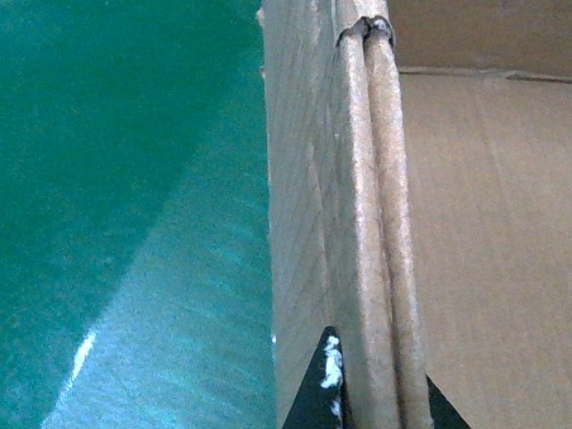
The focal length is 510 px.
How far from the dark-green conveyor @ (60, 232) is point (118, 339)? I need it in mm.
76 mm
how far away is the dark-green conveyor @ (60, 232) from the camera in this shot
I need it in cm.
30.0 cm
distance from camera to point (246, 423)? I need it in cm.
25.5 cm
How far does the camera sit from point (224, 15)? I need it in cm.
41.2 cm
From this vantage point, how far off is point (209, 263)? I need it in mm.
299 mm
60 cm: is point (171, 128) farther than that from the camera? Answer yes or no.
no
